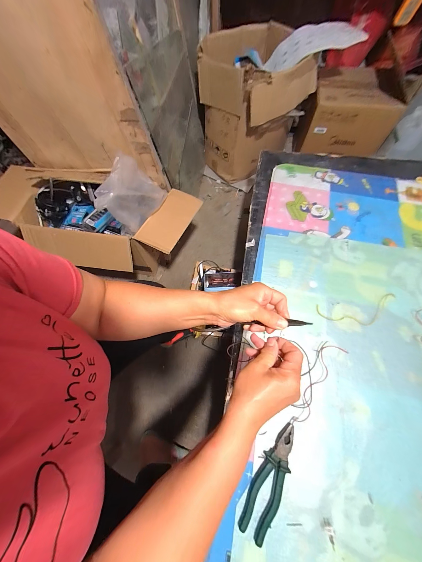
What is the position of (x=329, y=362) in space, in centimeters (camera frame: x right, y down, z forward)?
(28.8, 19.9, 47.3)

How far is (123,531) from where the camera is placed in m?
0.20

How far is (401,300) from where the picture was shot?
1.740ft

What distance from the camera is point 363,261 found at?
0.58 meters

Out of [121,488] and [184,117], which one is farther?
[184,117]

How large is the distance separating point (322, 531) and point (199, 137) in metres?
1.38

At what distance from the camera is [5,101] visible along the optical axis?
1.797 feet

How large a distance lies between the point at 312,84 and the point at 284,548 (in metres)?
1.40

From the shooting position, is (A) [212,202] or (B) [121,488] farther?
(A) [212,202]

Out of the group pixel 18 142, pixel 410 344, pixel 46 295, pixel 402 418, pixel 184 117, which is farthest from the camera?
pixel 184 117

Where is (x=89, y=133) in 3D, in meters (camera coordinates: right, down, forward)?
(-0.371, -0.452, 0.596)

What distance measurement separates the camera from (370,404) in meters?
0.44

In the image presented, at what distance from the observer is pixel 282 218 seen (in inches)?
25.89

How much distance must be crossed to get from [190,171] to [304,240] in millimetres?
661

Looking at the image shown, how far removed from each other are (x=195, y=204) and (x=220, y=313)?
0.50 m

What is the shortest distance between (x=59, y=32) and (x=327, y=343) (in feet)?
3.02

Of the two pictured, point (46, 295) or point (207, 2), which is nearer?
point (46, 295)

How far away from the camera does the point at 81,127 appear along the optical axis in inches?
23.05

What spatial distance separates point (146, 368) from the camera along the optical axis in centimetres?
73.8

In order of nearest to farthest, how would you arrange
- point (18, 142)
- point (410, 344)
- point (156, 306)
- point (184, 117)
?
point (156, 306), point (410, 344), point (18, 142), point (184, 117)

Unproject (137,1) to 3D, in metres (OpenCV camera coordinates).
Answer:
(-0.190, -0.718, 0.501)

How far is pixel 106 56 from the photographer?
443 mm

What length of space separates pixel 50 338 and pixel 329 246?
0.68 m
